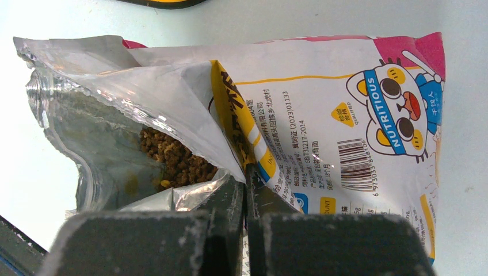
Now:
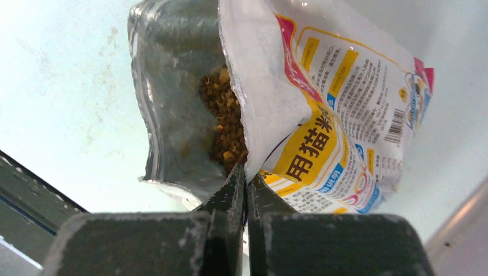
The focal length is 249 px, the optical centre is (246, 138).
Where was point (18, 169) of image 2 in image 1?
[29, 244]
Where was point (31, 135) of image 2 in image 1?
[35, 210]
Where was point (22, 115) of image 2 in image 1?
[27, 192]
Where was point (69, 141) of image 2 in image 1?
[63, 211]
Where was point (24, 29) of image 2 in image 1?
[19, 114]
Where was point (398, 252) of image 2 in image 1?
on the gripper
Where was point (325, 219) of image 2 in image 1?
on the gripper
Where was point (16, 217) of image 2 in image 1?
out of view
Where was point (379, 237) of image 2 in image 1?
on the gripper
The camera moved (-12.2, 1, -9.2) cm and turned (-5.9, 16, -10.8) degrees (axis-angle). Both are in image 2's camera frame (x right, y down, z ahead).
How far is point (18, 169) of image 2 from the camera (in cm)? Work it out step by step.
Same point in image 1: (29, 244)
Lens distortion: small
Without the rotation = (29, 244) rotated by (5.9, -16, 10.8) degrees = (-147, 185)
Parallax in x = -147 − 18 = -165 px
Pixels from centre = -147 − 246 = -393 px
Depth = (focal length × move right − pixels from centre × move ahead) ÷ parallax = (249 × (-12.2) − (-393) × (-9.2)) ÷ (-165) = (-3037.8 − 3615.6) ÷ (-165) = -6653.4 ÷ (-165) = 40.3 cm
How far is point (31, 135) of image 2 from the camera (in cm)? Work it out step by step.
Same point in image 1: (35, 210)
Lens distortion: small
Without the rotation = (35, 210) rotated by (5.9, -16, 10.8) degrees = (-132, 142)
Parallax in x = -132 − 31 = -163 px
Pixels from centre = -132 − 246 = -378 px
Depth = (focal length × move right − pixels from centre × move ahead) ÷ parallax = (249 × (-12.2) − (-378) × (-9.2)) ÷ (-163) = (-3037.8 − 3477.6) ÷ (-163) = -6515.4 ÷ (-163) = 40.0 cm
